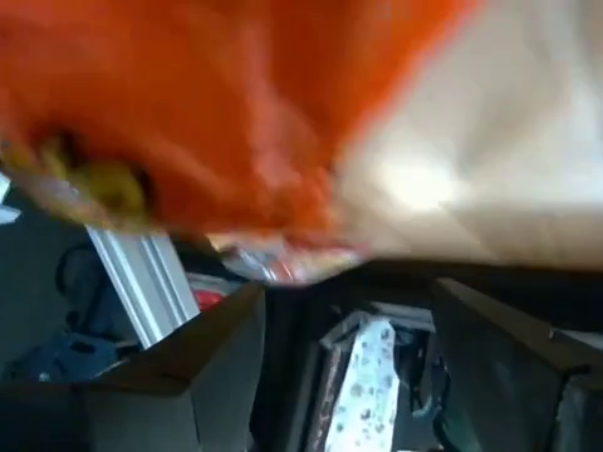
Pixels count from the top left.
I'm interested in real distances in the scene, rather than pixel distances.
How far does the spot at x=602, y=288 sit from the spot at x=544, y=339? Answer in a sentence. The distance separating the spot at x=544, y=339 and the spot at x=602, y=288 is roughly 6.5 cm.
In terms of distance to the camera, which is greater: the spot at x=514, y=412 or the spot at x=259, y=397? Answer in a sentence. Given the spot at x=514, y=412 and the spot at x=259, y=397, the farther one from the lens is the spot at x=259, y=397.
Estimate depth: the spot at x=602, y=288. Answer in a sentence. The photo places the spot at x=602, y=288 at a depth of 11.5 cm.
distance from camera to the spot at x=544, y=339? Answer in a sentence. The spot at x=544, y=339 is at a depth of 6.9 cm.
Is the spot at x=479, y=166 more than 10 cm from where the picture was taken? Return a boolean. false
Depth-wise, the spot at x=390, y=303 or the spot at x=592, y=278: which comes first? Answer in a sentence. Of the spot at x=592, y=278 and the spot at x=390, y=303, the one nearer the lens is the spot at x=592, y=278.
